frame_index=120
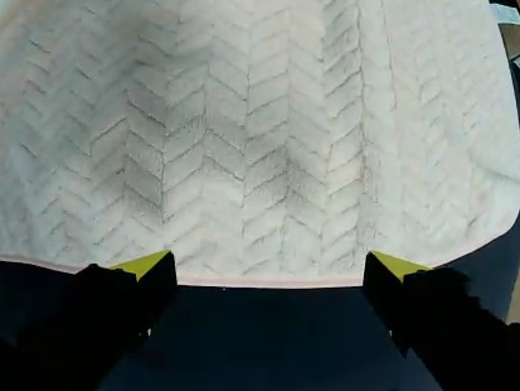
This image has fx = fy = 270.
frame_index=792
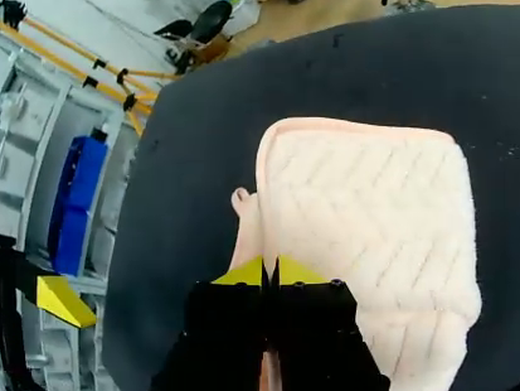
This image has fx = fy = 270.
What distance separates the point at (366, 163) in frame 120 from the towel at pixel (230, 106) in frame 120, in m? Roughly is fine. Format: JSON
{"estimate_m": 0.10}
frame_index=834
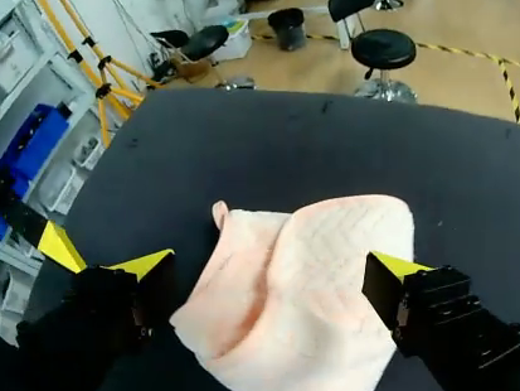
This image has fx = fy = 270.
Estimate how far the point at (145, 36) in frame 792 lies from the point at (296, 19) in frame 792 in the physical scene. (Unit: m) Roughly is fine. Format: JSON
{"estimate_m": 1.36}
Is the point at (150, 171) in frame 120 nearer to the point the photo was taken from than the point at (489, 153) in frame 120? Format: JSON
{"estimate": true}
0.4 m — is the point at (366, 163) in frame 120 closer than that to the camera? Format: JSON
{"estimate": true}
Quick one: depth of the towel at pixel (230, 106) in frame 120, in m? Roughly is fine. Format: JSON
{"estimate_m": 0.16}
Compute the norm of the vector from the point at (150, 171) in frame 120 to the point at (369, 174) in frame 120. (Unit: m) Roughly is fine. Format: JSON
{"estimate_m": 0.14}
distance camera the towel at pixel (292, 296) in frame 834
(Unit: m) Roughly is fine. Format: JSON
{"estimate_m": 0.22}
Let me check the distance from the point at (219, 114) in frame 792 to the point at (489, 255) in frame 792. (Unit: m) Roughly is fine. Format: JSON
{"estimate_m": 0.37}
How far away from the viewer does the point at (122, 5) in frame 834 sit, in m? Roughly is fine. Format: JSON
{"estimate_m": 1.58}
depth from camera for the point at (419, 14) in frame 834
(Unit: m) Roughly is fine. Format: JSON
{"estimate_m": 1.52}
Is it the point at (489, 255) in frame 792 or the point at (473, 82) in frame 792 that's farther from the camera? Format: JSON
{"estimate": "point at (473, 82) in frame 792"}
